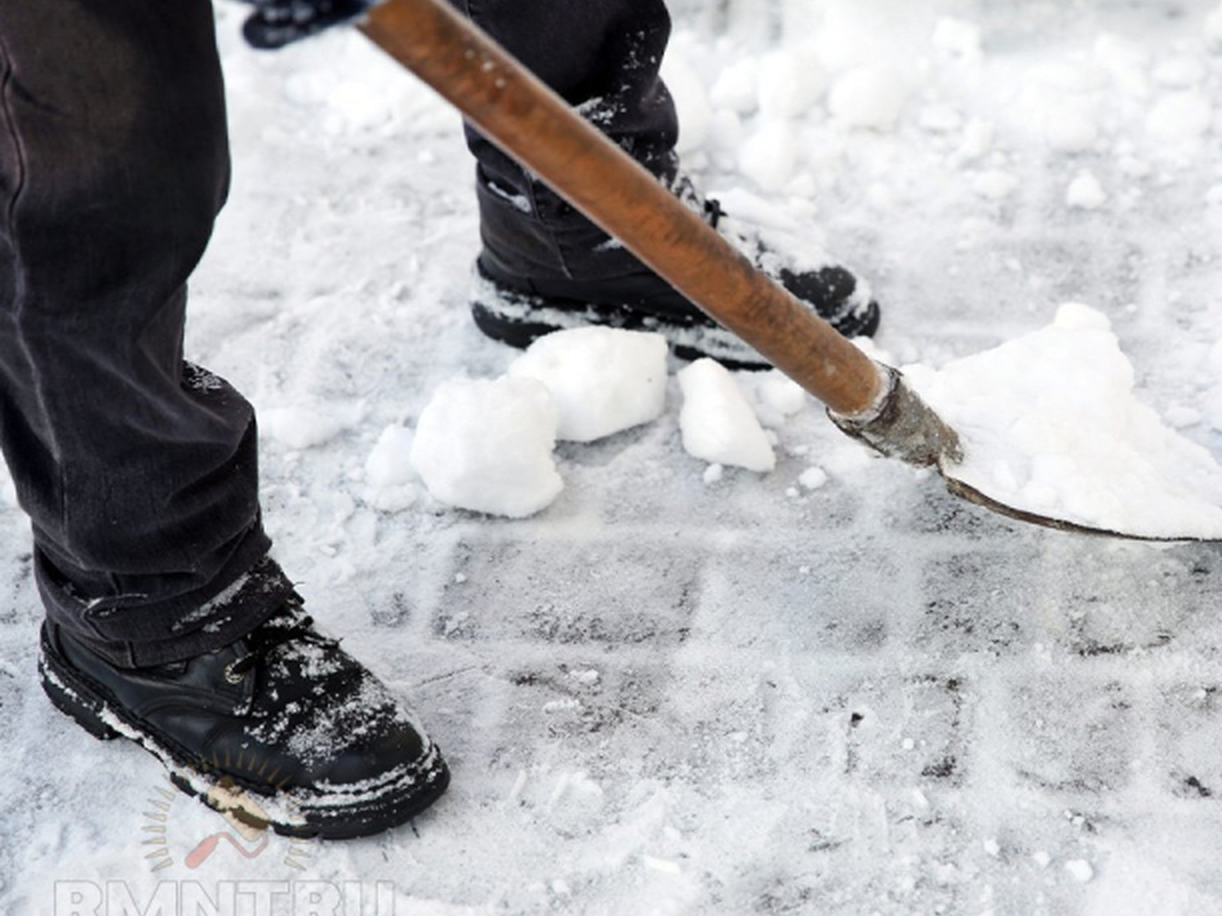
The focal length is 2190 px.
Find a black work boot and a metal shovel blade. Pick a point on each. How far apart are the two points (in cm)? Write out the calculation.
Black work boot: at (263, 727), depth ~ 145.0 cm
Metal shovel blade: at (945, 453), depth ~ 152.5 cm
Gap across the image ~ 48.9 cm
Depth gap = 152.5 - 145.0 = 7.5 cm
Straight-line distance = sqrt(gap across the image**2 + depth gap**2) = sqrt(48.9**2 + 7.5**2) = 49.5 cm
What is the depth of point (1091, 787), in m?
1.45
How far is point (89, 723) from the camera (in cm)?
149.3
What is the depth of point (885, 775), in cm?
146.1
